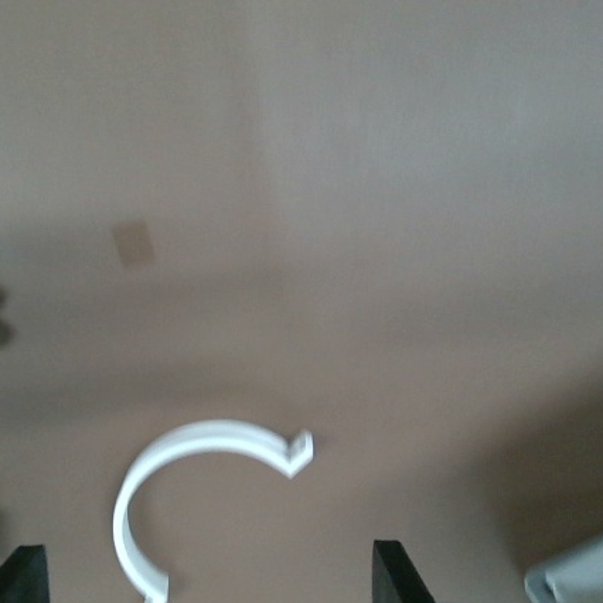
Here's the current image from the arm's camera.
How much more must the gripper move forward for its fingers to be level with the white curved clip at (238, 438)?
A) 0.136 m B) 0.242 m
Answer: B
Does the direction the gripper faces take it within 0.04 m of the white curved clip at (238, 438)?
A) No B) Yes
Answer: B
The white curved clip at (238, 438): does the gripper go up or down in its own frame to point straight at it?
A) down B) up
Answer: A
